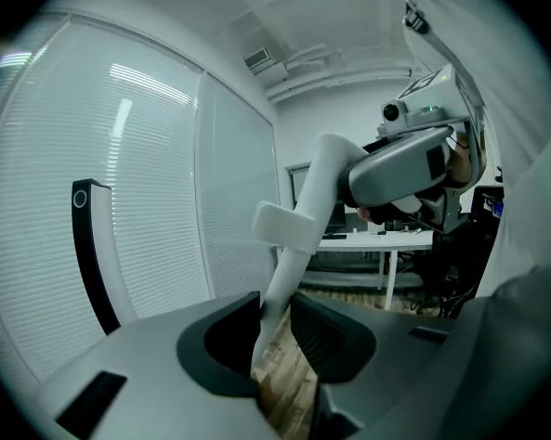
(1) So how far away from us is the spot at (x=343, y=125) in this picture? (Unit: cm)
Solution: 164.0
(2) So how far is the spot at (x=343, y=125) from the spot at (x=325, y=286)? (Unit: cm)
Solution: 230.3
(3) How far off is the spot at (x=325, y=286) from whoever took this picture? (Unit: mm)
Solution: 1830
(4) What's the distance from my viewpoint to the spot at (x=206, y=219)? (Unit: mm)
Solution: 886
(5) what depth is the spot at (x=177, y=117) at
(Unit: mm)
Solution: 678
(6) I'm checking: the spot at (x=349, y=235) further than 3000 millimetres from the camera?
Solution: nope
